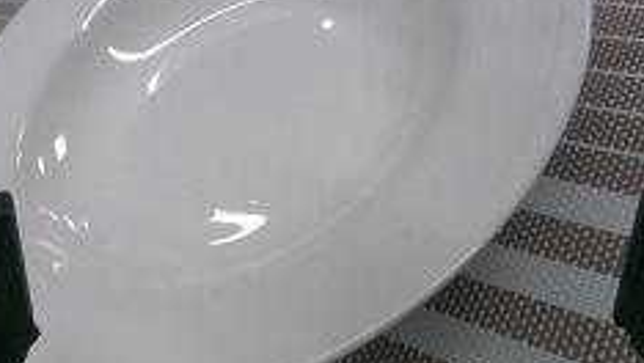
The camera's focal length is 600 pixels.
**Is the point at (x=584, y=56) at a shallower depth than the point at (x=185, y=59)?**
yes

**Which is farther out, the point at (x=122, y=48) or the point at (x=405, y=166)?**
The point at (x=122, y=48), by depth.

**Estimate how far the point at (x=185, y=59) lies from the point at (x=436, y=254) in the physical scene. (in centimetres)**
Looks like 14.6 cm.

